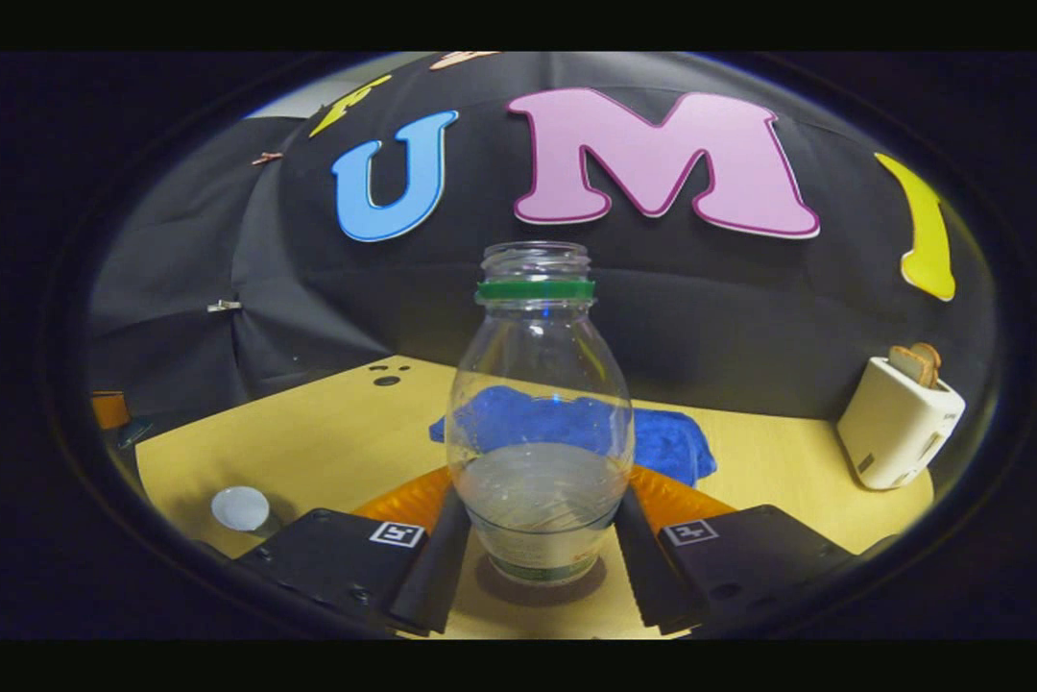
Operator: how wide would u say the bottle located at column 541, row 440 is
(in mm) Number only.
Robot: 59
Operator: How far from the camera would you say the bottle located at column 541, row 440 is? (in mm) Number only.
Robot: 87
